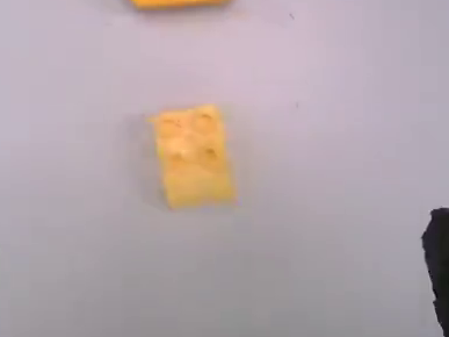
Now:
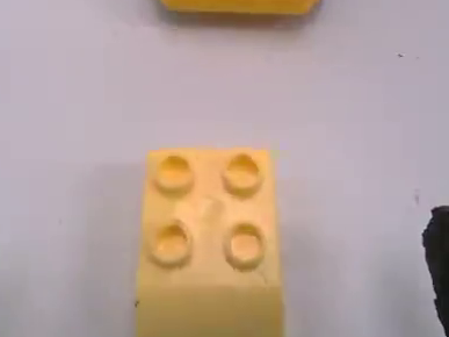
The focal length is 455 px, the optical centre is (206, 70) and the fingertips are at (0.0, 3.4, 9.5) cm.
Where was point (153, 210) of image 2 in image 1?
[162, 148]
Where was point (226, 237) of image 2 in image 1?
[200, 156]
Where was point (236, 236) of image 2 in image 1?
[205, 154]
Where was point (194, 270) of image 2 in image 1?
[188, 173]
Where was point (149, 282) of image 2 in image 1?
[170, 182]
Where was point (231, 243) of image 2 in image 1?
[203, 158]
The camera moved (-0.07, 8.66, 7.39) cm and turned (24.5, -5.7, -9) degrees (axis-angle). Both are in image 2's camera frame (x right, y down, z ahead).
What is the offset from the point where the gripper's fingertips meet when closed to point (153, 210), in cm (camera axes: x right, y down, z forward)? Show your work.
In image 1: (162, 148)
Lens distortion: small
Corrected for the turn = (162, 148) rotated by (-24.5, 5.7, 9) degrees = (173, 371)
Shift in y = 371 − 210 = 161 px
Pixels from centre = 371 − 70 = 301 px
Depth = (focal length × move down − pixels from centre × move ahead) / shift = (455 × 8.66 − 301 × 7.39) / 161 = (3940.3 − 2224.39) / 161 = 1715.91 / 161 = 10.7 cm
Right of the camera = (x − centre x) × depth / focal length = (153 − 206) × 10.7 / 455 = -1.2 cm
Down from the camera = (y − centre y) × depth / focal length = (210 − 70) × 10.7 / 455 = 3.3 cm
Offset = (right, down, depth) − fingertips = (-1.2, 3.3, 10.7) − (0.0, 3.4, 9.5) = (-1.2, -0.1, 1.2) cm
If I closed now, would that point be between the fingertips? maybe
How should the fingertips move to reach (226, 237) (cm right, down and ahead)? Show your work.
In image 1: (200, 156)
Lens distortion: small
Corrected for the turn = (200, 156) rotated by (-24.5, 5.7, 9) degrees = (216, 392)
Shift in y = 392 − 237 = 155 px
Pixels from centre = 392 − 70 = 322 px
Depth = (focal length × move down − pixels from centre × move ahead) / shift = (455 × 8.66 − 322 × 7.39) / 155 = (3940.3 − 2379.58) / 155 = 1560.72 / 155 = 10.1 cm
Right of the camera = (x − centre x) × depth / focal length = (226 − 206) × 10.1 / 455 = 0.4 cm
Down from the camera = (y − centre y) × depth / focal length = (237 − 70) × 10.1 / 455 = 3.7 cm
Offset = (right, down, depth) − fingertips = (0.4, 3.7, 10.1) − (0.0, 3.4, 9.5) = (0.4, 0.3, 0.6) cm
If I closed now, would that point be between the fingertips? yes
